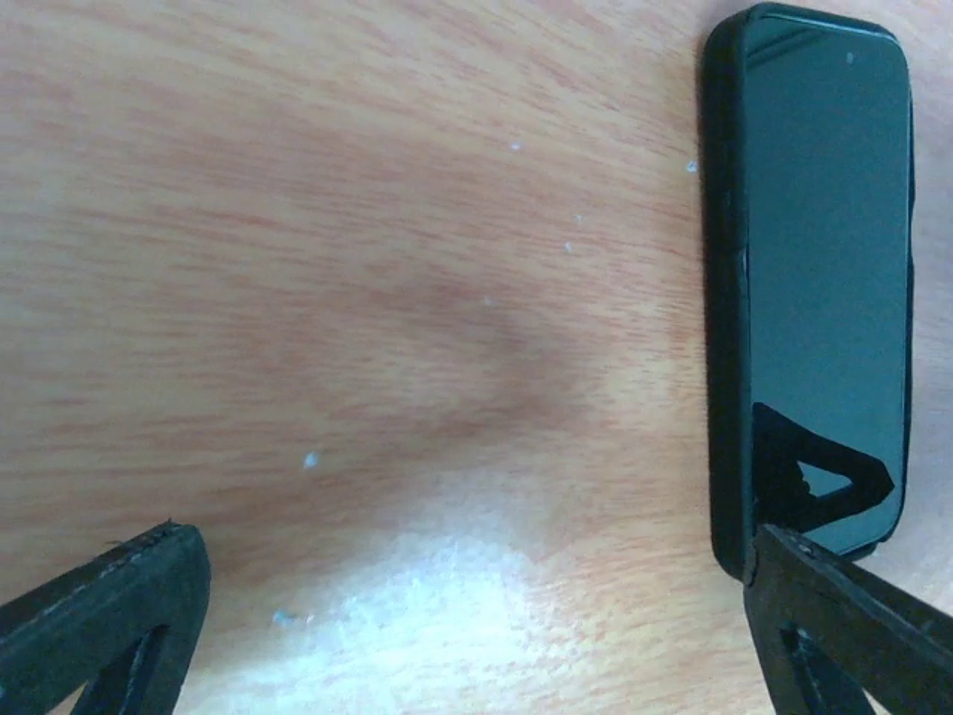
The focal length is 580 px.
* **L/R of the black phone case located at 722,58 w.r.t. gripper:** Right.
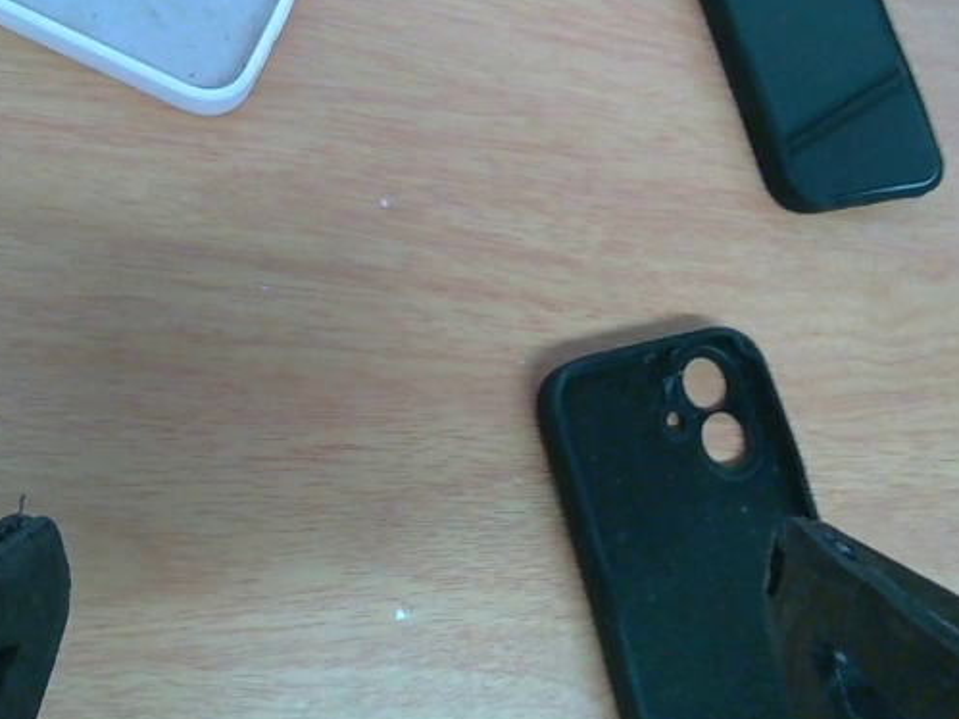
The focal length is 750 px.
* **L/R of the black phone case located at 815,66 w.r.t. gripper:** Right.
